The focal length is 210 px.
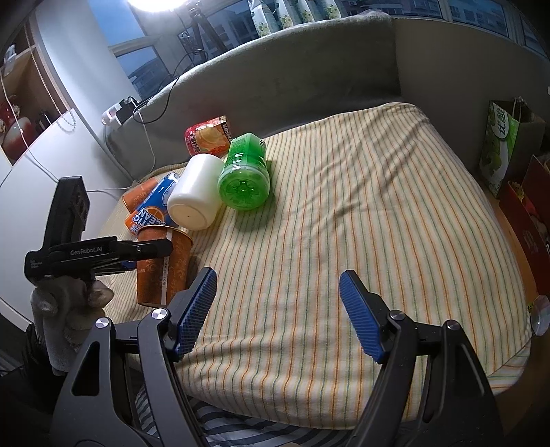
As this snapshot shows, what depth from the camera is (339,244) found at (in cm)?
19.2

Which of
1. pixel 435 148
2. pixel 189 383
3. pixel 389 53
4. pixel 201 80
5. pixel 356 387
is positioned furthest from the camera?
pixel 201 80

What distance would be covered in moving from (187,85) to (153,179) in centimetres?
22.0

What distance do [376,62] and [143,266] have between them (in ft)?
1.619

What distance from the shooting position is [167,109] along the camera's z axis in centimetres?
41.5

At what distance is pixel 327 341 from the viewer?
0.140 metres

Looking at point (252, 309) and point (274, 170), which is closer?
point (252, 309)

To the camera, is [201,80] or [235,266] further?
[201,80]

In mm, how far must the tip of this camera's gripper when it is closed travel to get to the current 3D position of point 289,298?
59

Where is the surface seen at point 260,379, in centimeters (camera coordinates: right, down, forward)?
(-1.2, 12.8, 13.2)

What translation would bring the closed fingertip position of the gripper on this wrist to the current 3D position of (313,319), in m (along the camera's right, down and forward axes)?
(0.029, 0.046, 0.027)

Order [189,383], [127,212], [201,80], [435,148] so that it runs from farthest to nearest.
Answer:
[127,212] > [201,80] > [435,148] > [189,383]

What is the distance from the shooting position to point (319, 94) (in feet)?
1.209

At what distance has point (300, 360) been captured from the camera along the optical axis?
137 millimetres

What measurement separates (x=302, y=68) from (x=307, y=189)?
10.36 inches

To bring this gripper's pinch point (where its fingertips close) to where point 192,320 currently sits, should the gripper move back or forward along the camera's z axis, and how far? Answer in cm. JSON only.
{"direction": "back", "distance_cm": 5.2}

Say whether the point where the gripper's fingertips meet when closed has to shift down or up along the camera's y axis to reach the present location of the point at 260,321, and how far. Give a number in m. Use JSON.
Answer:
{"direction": "down", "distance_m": 0.054}

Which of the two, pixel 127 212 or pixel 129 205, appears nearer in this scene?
pixel 129 205

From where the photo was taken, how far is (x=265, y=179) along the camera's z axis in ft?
0.806

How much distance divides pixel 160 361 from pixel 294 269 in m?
0.156

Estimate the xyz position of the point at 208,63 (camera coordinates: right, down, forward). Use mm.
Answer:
(-142, -325, 343)

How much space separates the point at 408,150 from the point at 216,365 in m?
0.327

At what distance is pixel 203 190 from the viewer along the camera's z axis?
0.846 ft

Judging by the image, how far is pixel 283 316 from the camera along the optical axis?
0.167m

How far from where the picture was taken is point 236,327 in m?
0.174

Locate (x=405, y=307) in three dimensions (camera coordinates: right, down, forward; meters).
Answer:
(0.098, 0.068, 0.129)

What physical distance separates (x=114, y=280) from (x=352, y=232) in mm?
404
